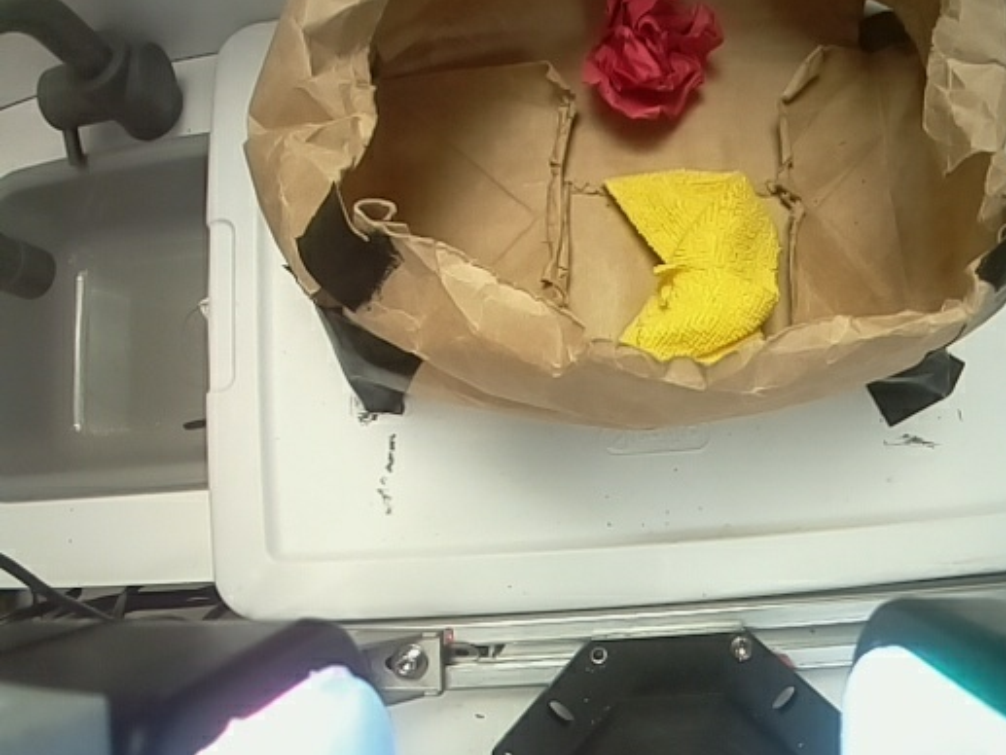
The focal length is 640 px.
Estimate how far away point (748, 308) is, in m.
0.256
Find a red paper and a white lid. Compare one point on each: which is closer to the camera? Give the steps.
Red paper: at (650, 41), depth ≈ 26.5 cm
White lid: at (643, 512), depth ≈ 29.3 cm
Compare the depths: 26.5 < 29.3
Answer: red paper
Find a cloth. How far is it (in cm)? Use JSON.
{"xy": [705, 261], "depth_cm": 26.3}
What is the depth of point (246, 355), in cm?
30.3
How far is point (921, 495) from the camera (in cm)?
29.0
